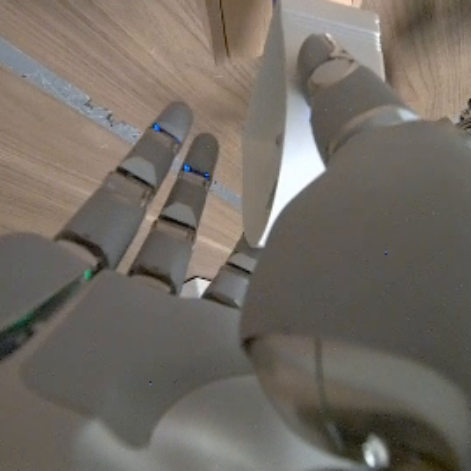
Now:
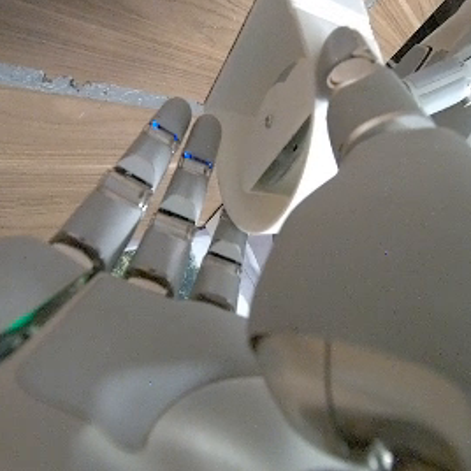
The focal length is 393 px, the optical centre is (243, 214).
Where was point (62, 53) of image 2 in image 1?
[113, 89]
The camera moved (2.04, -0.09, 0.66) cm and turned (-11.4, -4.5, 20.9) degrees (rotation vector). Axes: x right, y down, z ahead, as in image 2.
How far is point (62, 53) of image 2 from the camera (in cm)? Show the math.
Same point in image 1: (113, 89)
Lens distortion: small, but non-square pixels can throw off triangulation
Depth ≈ 32.4 cm
